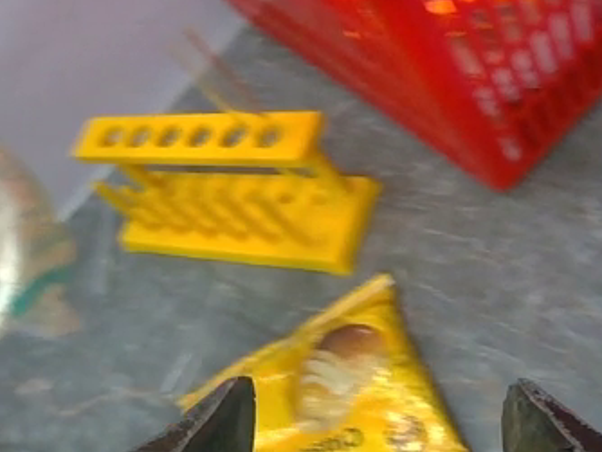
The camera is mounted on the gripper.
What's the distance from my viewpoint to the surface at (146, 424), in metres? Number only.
0.541

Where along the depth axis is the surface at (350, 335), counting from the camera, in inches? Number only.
17.9

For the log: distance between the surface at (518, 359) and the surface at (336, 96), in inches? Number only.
11.8

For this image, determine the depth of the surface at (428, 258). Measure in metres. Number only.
0.488

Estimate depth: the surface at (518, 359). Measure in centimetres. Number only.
41.5

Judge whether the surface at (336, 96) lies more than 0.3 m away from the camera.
Yes.

